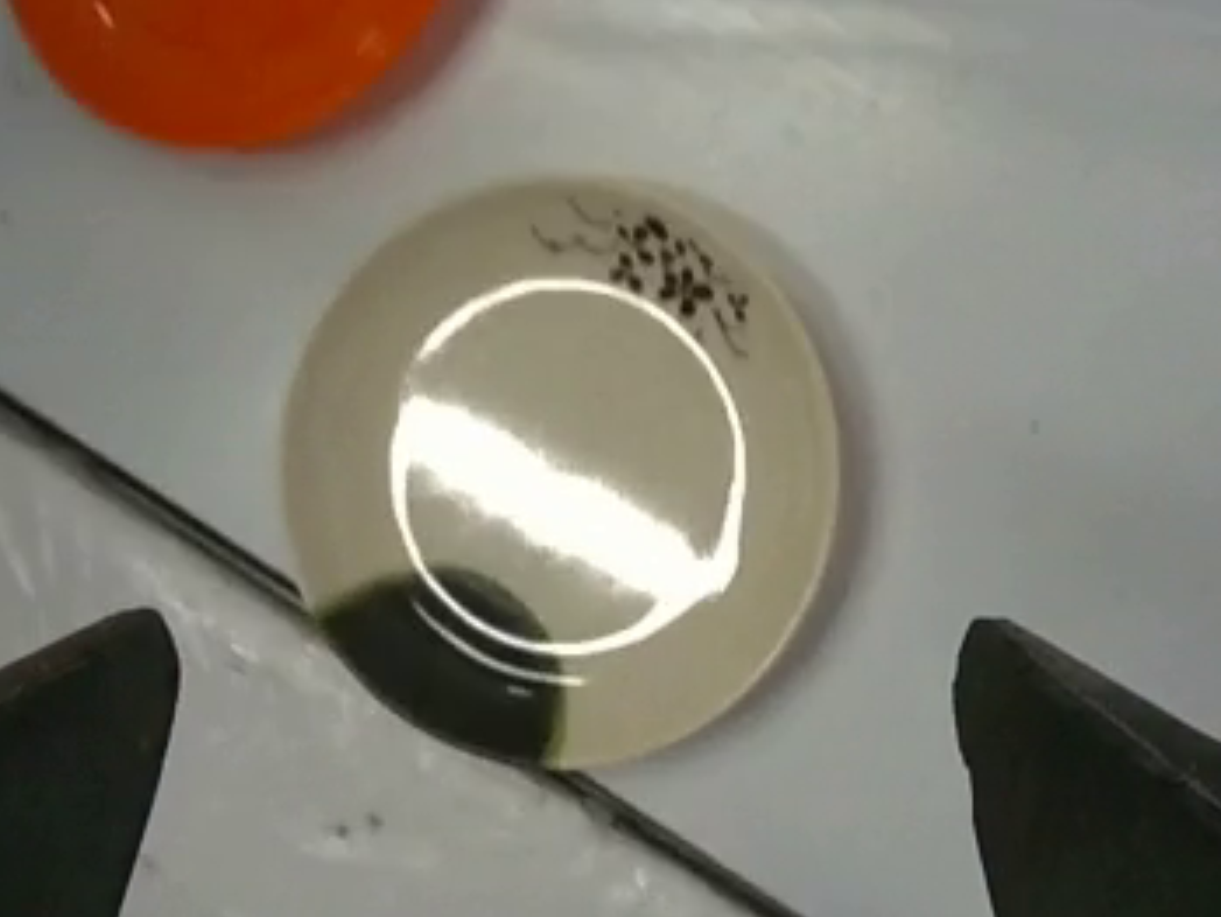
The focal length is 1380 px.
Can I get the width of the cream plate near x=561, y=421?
around 15.5cm
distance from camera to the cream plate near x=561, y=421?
around 36.6cm
